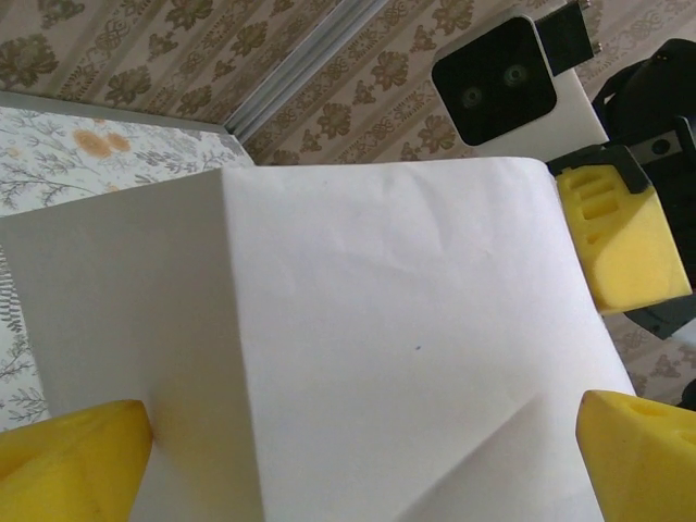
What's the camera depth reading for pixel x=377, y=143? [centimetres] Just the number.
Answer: 78.7
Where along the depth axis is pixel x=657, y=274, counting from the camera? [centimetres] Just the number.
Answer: 11.7
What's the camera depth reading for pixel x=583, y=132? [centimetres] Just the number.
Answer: 17.9
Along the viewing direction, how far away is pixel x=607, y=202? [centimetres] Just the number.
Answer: 12.9
